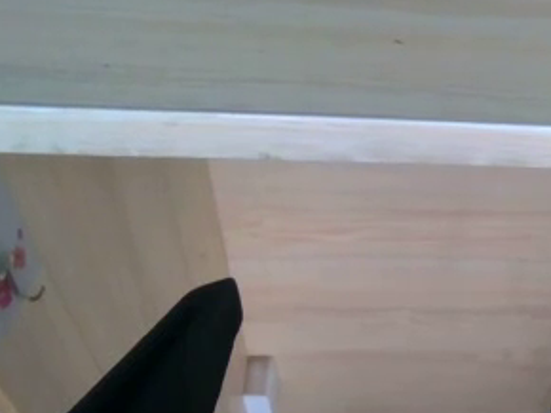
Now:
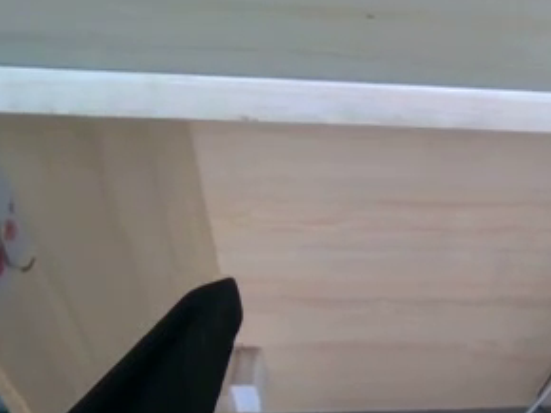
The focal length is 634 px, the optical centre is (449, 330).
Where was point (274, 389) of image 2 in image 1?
[286, 398]
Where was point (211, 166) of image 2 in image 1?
[224, 176]
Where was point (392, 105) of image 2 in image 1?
[426, 144]
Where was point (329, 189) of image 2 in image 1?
[343, 199]
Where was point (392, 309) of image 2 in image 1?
[406, 319]
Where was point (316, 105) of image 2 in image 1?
[344, 144]
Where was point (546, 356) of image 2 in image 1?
out of view
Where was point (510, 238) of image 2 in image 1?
[526, 248]
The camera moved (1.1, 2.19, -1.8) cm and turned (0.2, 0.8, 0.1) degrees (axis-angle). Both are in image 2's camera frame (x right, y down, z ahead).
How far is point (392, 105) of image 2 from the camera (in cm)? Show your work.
Same point in image 1: (426, 144)
Lens distortion: small
With the camera's turn undone = (426, 144) rotated by (-0.2, -0.8, -0.1) degrees = (417, 146)
Disparity in y = 146 - 105 = 41 px
Pixels from centre = 146 - 330 = -184 px
Depth = (focal length × move down - pixels from centre × move ahead) / disparity = (634 × 2.19 - (-184) × (-1.8)) / 41 = (1388.46 - 331.2) / 41 = 1057.26 / 41 = 25.8 cm
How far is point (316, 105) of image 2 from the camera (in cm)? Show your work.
Same point in image 1: (344, 144)
Lens distortion: small
With the camera's turn undone = (344, 144) rotated by (-0.2, -0.8, -0.1) degrees = (335, 146)
Disparity in y = 146 - 105 = 41 px
Pixels from centre = 146 - 330 = -184 px
Depth = (focal length × move down - pixels from centre × move ahead) / disparity = (634 × 2.19 - (-184) × (-1.8)) / 41 = (1388.46 - 331.2) / 41 = 1057.26 / 41 = 25.8 cm
